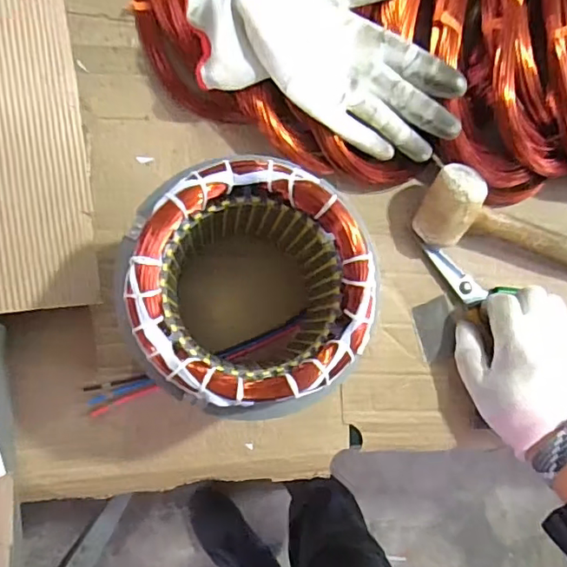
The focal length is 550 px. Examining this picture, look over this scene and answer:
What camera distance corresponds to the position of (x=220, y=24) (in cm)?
40.5

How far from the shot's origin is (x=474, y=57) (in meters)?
0.485

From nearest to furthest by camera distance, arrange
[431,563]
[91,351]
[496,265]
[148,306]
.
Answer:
[148,306]
[91,351]
[496,265]
[431,563]

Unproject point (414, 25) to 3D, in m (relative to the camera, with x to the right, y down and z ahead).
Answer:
(0.109, -0.212, 0.462)

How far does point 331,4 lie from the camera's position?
0.424m

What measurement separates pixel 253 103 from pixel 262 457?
288 mm

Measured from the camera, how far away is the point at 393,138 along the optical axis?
1.475 ft

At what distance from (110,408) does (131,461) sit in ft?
0.154

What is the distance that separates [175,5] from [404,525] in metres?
1.217

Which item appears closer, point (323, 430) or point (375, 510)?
point (323, 430)

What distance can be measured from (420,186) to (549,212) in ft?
0.558

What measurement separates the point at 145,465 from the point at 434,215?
31.4cm

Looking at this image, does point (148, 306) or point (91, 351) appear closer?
point (148, 306)

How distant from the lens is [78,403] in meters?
0.443

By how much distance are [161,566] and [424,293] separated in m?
1.038

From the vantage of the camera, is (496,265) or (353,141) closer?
(353,141)

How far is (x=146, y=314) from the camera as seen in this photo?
0.296 meters

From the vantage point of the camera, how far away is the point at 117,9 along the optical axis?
1.558 ft

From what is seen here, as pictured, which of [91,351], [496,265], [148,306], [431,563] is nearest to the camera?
[148,306]

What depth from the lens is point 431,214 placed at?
17.83 inches

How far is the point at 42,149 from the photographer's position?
1.394 feet

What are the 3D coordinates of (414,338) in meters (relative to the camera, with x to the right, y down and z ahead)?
(0.117, 0.049, 0.480)

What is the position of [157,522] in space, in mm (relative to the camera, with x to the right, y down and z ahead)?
(-281, 537, 1217)
